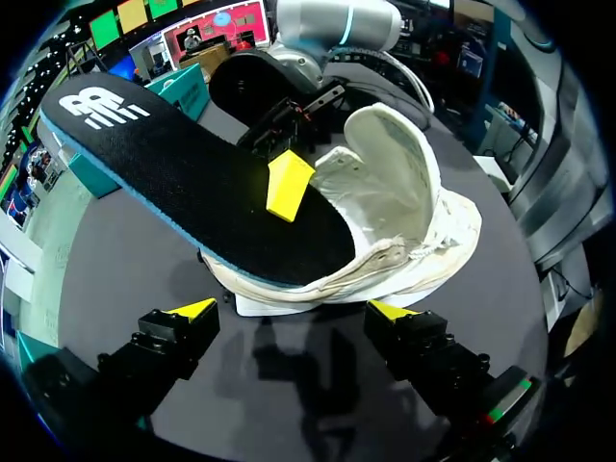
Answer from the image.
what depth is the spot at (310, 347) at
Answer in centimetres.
16.8

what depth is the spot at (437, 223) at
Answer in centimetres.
11.7

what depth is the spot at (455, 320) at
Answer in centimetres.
15.9

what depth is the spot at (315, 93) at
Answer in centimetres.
14.2

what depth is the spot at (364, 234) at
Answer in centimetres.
18.8

